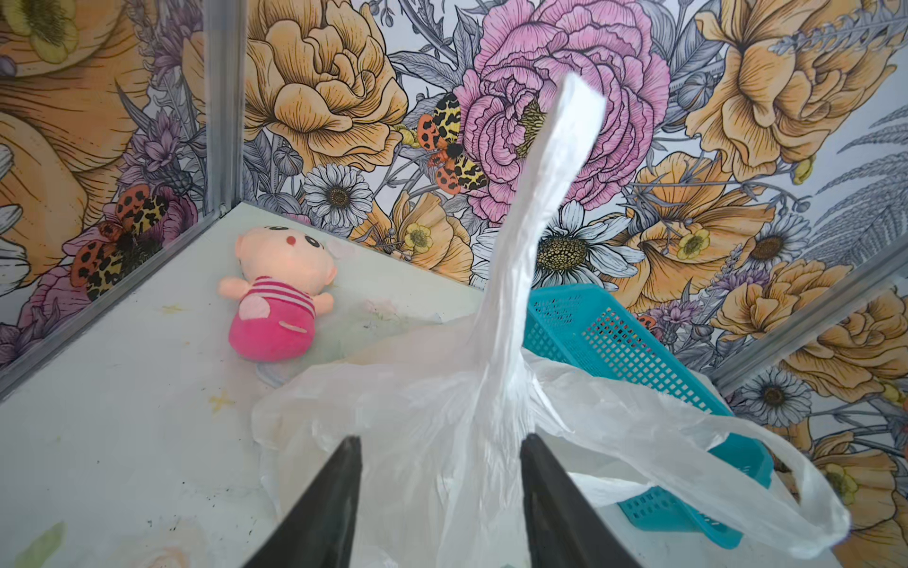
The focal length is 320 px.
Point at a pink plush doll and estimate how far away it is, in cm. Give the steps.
Position in the image: (285, 261)
Opposite edges: (250, 359), (301, 232)
Apparent size = √((301 - 250)² + (359 - 232)²) = 137 px
Real size ≈ 15.6 cm
Depth = focal length × real size / apparent size = 320 × 15.6 / 137 = 36.4 cm
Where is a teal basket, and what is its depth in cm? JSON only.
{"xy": [584, 332], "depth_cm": 68.5}
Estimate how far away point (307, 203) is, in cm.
60.5
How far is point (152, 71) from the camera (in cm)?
36.7
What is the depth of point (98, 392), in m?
0.294
